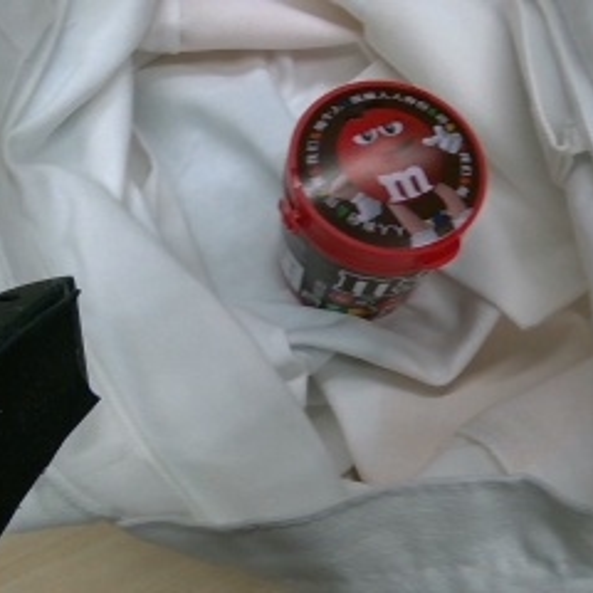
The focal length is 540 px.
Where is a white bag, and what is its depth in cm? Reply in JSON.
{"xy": [399, 453], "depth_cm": 19.5}
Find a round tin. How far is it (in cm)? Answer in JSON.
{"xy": [386, 164], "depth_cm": 16.6}
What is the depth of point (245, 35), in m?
0.255
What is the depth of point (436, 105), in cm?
17.8
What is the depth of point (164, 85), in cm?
25.8
